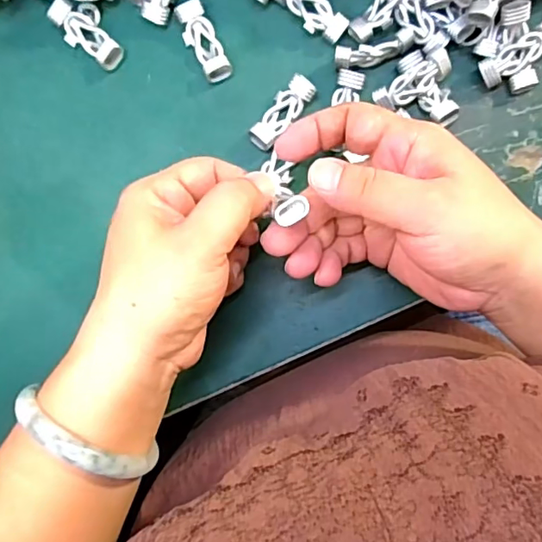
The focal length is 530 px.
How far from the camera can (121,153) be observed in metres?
0.319

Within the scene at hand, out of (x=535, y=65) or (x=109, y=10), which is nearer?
(x=535, y=65)

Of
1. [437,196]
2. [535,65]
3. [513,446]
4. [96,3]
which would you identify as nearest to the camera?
[513,446]

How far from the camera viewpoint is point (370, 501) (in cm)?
17.3

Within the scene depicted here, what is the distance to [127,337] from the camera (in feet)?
0.737

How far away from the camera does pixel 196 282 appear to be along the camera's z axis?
22.4 cm

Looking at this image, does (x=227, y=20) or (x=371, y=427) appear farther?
(x=227, y=20)

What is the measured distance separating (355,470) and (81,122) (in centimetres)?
24.9

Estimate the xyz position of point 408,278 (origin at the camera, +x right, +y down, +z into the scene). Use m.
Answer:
(0.070, 0.005, 0.261)

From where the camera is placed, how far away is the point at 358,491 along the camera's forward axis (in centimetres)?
17.7

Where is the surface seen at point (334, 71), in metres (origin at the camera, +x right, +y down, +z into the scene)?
(0.037, -0.111, 0.303)

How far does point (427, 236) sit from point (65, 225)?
0.212m

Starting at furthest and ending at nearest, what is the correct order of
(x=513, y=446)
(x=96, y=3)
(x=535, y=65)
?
(x=96, y=3) → (x=535, y=65) → (x=513, y=446)

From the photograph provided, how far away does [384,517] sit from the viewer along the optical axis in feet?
0.545

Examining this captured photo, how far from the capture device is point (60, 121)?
324 mm

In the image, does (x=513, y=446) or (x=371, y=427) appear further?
(x=371, y=427)

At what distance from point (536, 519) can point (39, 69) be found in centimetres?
33.7

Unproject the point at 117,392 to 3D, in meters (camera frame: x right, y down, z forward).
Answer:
(-0.064, 0.052, 0.227)

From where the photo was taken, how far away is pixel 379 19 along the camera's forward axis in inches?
11.72

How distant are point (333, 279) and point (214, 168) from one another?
78mm

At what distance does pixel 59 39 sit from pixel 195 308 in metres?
0.200

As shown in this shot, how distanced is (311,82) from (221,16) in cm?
6.5

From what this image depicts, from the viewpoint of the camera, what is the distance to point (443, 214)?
207 mm
